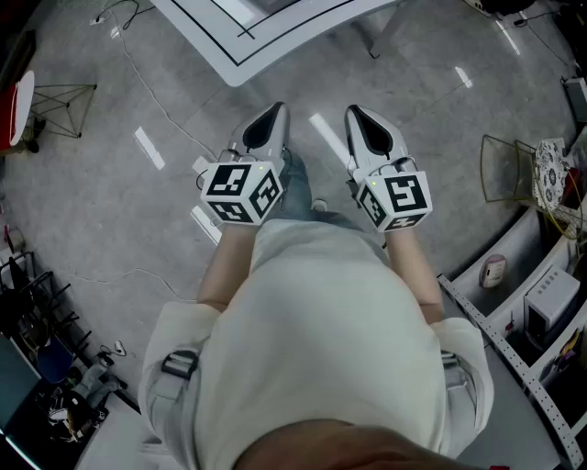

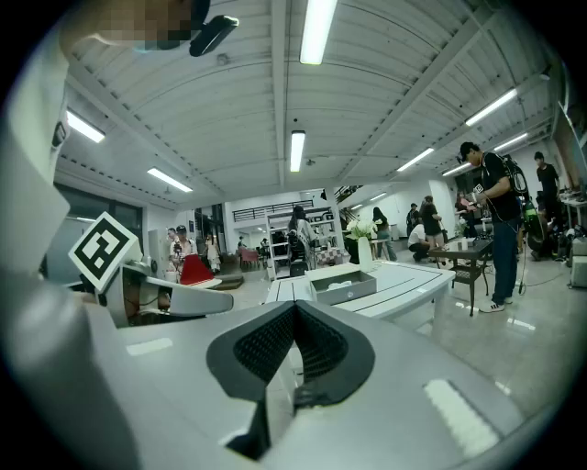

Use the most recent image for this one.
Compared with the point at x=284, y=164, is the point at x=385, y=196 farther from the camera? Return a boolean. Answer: true
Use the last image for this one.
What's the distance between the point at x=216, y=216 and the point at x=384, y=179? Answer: Best guess: 18.8 ft.
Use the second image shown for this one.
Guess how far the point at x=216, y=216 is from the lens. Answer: Roughly 13.9 ft.
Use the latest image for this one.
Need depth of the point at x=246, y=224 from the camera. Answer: The depth is 13.5 ft.
